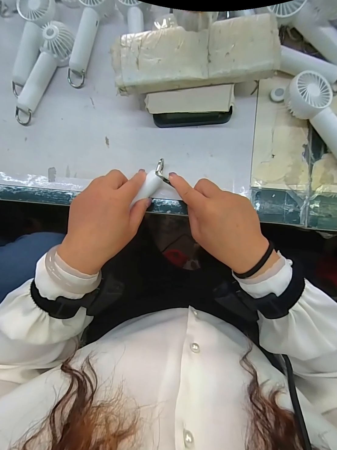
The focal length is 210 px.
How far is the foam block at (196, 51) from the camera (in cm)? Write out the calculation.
Edges: (113, 68), (280, 44)
Actual span ≈ 22.6 cm
Span in the image = √((280 - 113)² + (68 - 44)²) = 169 px
Depth = focal length × actual span / span in the image = 210 × 22.6 / 169 = 28.1 cm
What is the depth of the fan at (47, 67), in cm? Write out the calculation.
Edges: (62, 23), (25, 125)
Actual span ≈ 17.3 cm
Span in the image = √((62 - 25)² + (125 - 23)²) = 109 px
Depth = focal length × actual span / span in the image = 210 × 17.3 / 109 = 33.3 cm
